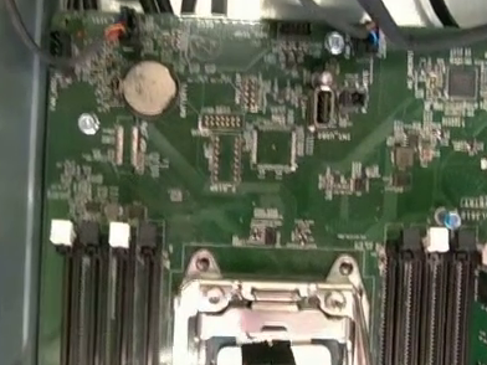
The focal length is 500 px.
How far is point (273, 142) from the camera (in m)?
0.193
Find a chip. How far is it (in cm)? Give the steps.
Location: (461, 80)
Edges: (462, 66), (462, 97)
Size in pixels = 97 − 66 = 31 px
Actual size ≈ 1.2 cm
Depth = focal length × actual size ÷ size in pixels = 500 × 1.2 ÷ 31 = 19.4 cm
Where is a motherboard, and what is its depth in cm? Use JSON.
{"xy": [249, 150], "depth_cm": 19.2}
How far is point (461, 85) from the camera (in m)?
0.195
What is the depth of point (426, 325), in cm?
19.0
